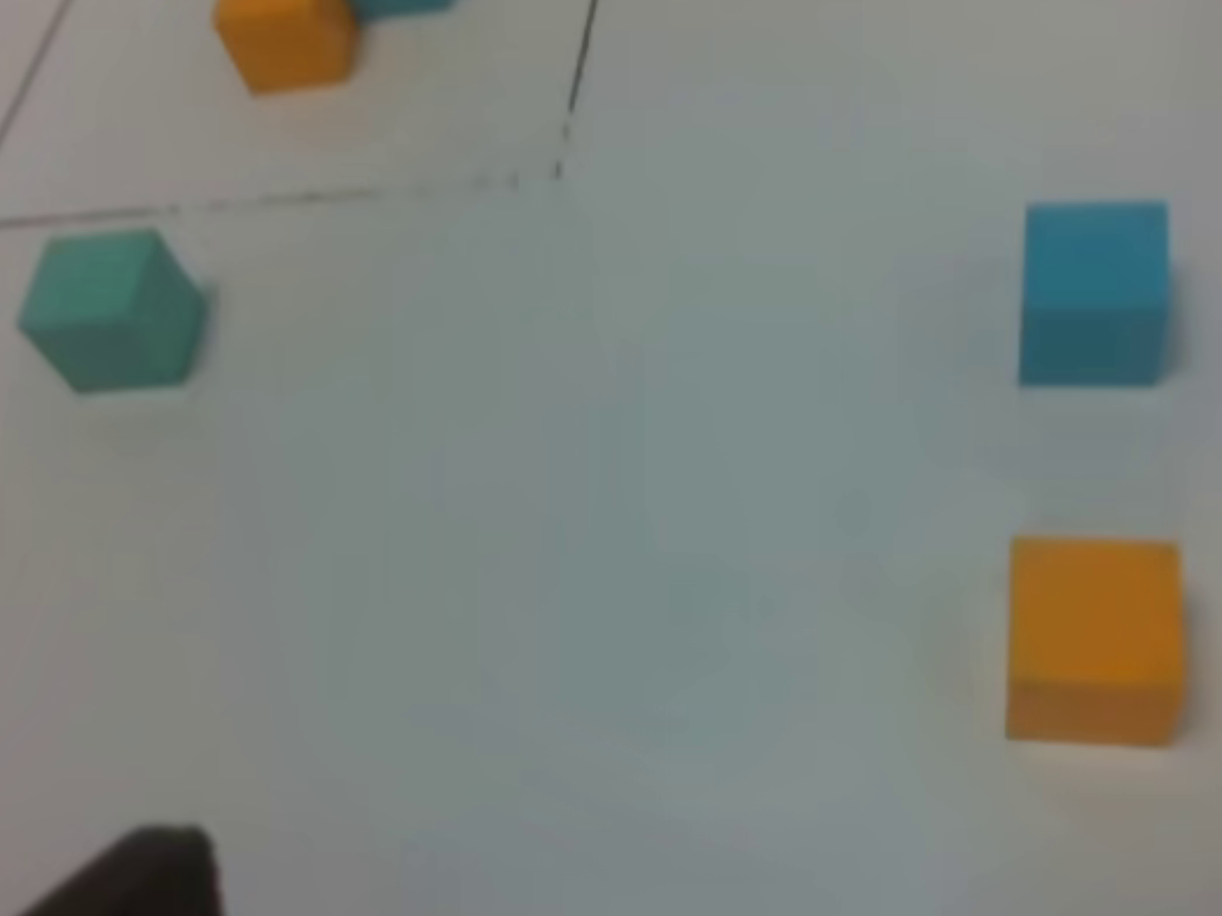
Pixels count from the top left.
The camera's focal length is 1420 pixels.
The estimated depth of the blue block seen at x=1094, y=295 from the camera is 400 mm.
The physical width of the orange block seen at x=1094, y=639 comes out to 41 mm.
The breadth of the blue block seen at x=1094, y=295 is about 39 mm.
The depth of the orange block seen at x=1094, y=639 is 343 mm.
